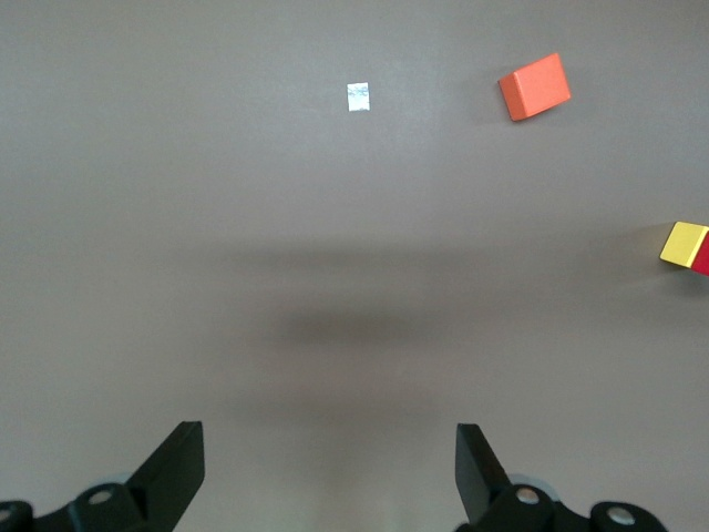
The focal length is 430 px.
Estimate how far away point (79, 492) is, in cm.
62.7
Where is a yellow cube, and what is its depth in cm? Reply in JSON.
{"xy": [682, 243], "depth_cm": 50.7}
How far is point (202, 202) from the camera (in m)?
0.521
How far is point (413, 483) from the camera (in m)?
0.625
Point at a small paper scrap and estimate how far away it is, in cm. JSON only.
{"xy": [359, 99], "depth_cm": 49.1}
